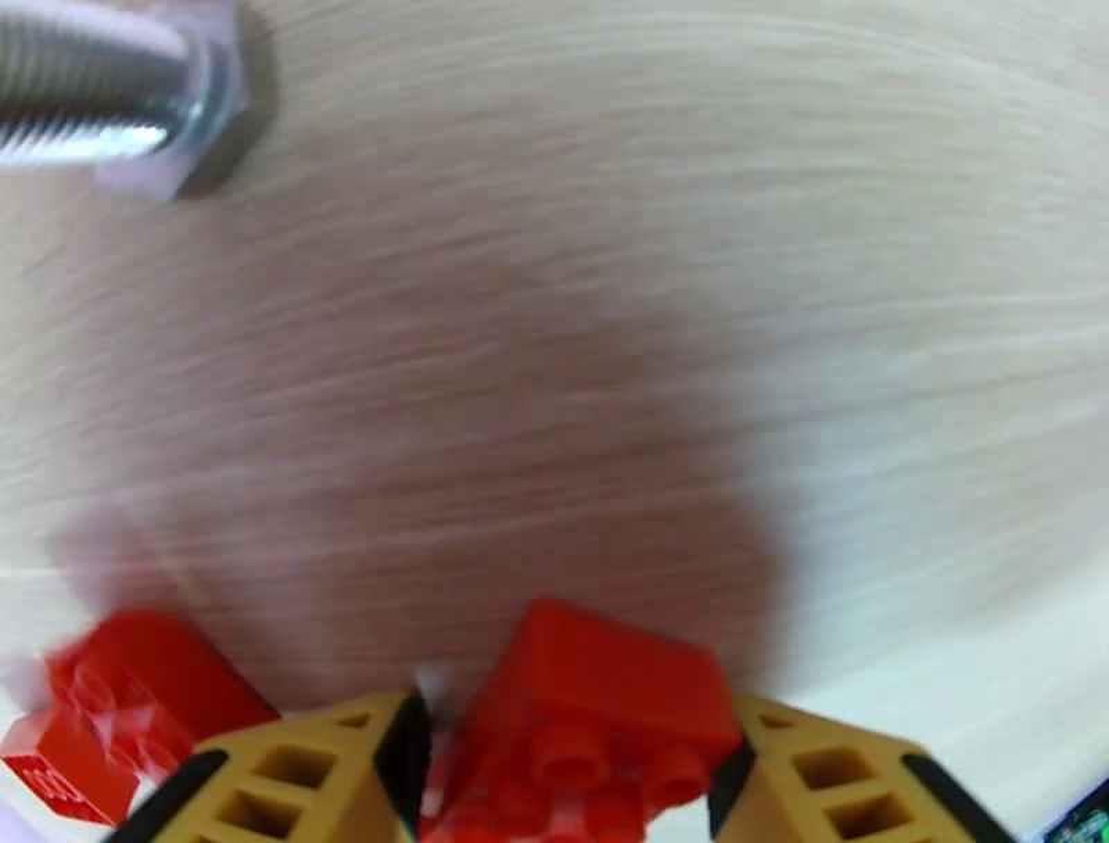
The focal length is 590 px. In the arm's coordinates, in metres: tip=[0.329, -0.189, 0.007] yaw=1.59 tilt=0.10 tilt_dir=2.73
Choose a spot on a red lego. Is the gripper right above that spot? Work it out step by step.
Red lego: pixel (596, 685)
Where the gripper would land: (573, 719)
Offset right in the image ≈ 0.001 m
Offset up in the image ≈ 0.024 m
Image right, in the arm's axes = (cos(yaw), sin(yaw)) = (cos(1.59), sin(1.59)) = (-0.019, 1.000)
Image up, in the arm's axes = (-sin(yaw), cos(yaw)) = (-1.000, -0.019)
Move = offset right * image right + offset up * image up = 0.001 * (-0.019, 1.000) + 0.024 * (-1.000, -0.019) = (-0.024, 0.001) m
New position = tip + move = (0.329, -0.189) + (-0.024, 0.001) = (0.305, -0.188) m
Distance to move = sqrt((-0.024)^2 + 0.001^2) = 0.024 m
Lined up (within 0.02 m)? 0.024 >= 0.02, so no
